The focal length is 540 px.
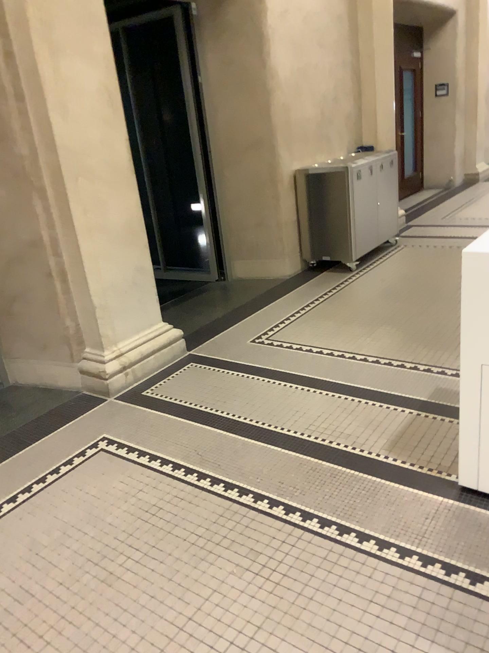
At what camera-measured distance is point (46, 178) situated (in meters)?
3.06

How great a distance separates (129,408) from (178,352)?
71 centimetres

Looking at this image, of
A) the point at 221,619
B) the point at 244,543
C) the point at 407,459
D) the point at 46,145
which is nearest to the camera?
the point at 221,619

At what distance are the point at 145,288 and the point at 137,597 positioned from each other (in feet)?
7.13

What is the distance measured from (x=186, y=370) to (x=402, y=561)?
78.8 inches

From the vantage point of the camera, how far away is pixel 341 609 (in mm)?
1726

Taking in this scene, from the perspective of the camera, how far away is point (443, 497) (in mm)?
2129

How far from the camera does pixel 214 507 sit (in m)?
2.26

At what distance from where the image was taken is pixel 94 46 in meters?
3.08

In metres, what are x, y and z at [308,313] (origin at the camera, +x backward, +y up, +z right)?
(-4.27, 0.04, 0.51)

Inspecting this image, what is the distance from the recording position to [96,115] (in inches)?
124

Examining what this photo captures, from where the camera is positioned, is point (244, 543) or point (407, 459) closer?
point (244, 543)

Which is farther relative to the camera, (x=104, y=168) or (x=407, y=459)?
(x=104, y=168)

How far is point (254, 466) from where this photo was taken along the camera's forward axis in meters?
2.50

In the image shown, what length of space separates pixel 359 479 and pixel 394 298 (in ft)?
7.57

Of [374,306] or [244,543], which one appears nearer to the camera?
[244,543]

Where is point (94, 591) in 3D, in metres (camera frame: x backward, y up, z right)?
(-1.92, -0.97, -0.53)

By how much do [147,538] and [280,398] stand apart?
3.85ft

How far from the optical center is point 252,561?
6.43 feet

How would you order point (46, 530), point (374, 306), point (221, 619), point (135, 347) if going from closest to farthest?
point (221, 619), point (46, 530), point (135, 347), point (374, 306)

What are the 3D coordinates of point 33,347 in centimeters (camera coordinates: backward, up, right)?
(-355, -18, -138)

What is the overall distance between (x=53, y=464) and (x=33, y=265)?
126 centimetres

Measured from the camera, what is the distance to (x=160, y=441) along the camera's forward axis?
2.81m
